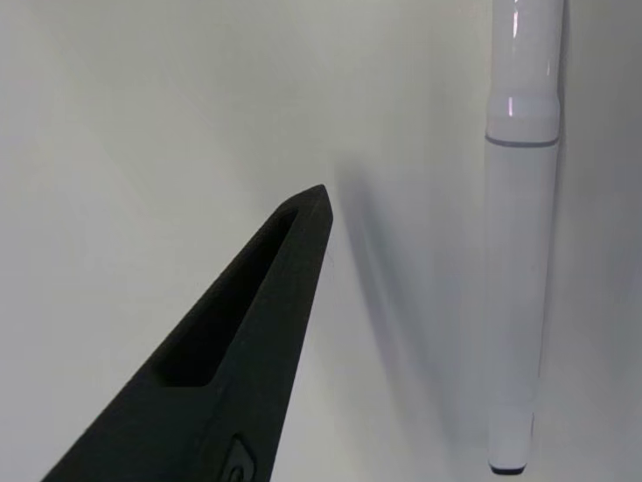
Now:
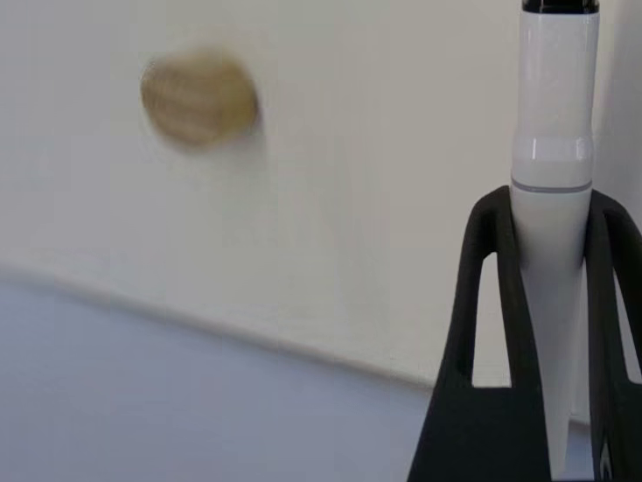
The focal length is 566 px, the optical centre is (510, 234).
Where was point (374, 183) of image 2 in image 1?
out of view
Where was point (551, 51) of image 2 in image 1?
moved
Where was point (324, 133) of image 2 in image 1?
out of view
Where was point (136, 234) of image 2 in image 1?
out of view
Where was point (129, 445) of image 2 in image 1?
out of view
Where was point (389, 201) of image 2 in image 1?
out of view
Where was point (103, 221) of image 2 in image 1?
out of view
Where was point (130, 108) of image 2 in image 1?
out of view
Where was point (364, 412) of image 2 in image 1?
out of view
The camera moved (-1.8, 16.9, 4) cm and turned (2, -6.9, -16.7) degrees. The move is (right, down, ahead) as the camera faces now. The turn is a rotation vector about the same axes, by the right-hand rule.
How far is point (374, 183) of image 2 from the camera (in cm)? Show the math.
Match in image 1: out of view, so can't triangulate
Estimated depth ≈ 22.2 cm
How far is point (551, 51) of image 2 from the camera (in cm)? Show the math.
Match in image 1: it moved, so can't triangulate
Estimated depth ≈ 10.1 cm
